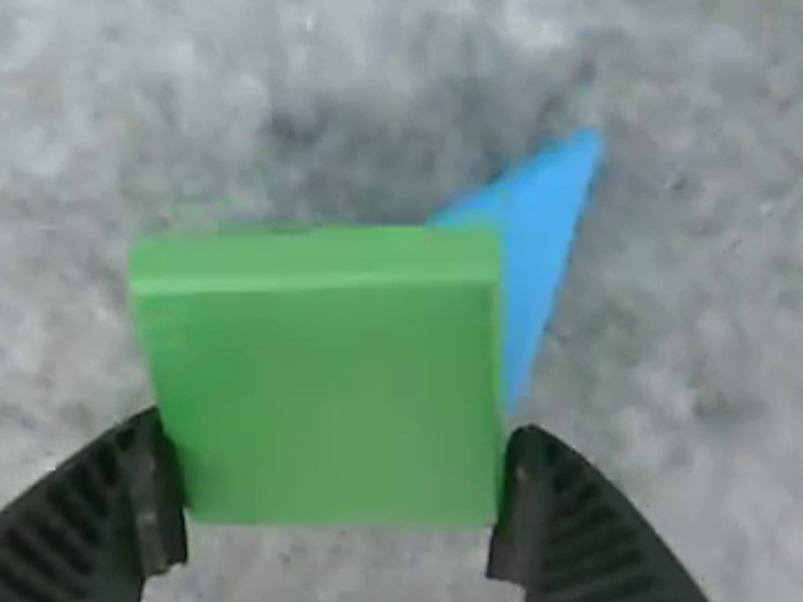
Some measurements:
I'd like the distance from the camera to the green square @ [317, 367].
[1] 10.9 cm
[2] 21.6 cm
1
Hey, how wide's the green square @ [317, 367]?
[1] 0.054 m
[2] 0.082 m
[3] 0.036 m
3
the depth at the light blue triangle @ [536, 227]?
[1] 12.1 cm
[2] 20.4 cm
1
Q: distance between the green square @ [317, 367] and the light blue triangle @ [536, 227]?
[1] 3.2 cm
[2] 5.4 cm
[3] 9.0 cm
1
